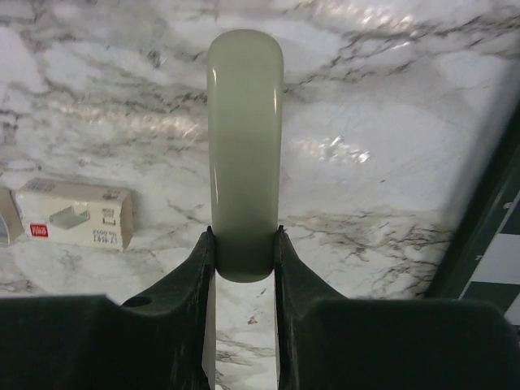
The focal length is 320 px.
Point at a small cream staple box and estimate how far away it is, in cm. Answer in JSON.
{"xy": [67, 213], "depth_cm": 16.8}
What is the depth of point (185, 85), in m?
0.152
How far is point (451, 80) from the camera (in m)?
0.153
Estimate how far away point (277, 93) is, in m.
0.120
